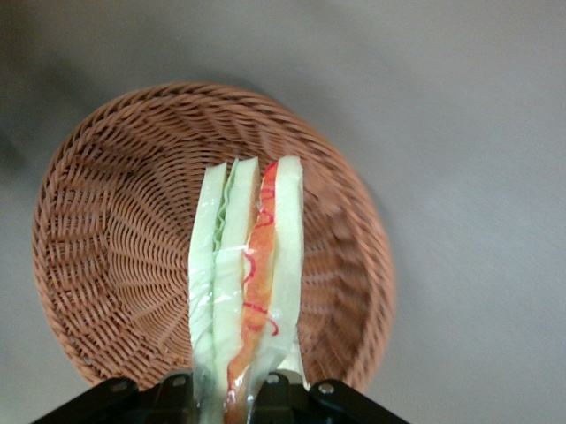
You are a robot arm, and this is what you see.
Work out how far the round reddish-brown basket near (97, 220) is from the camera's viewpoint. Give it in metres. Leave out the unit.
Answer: 0.299
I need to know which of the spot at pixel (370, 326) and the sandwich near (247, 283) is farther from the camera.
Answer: spot at pixel (370, 326)
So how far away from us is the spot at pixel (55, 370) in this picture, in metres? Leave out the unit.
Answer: 0.378
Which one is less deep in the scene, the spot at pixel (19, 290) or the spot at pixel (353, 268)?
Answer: spot at pixel (353, 268)
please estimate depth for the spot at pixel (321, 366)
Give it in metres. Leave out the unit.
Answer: 0.276
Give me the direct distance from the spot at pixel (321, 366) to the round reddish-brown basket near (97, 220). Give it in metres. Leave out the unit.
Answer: 0.227
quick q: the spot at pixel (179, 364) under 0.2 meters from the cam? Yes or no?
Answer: No.
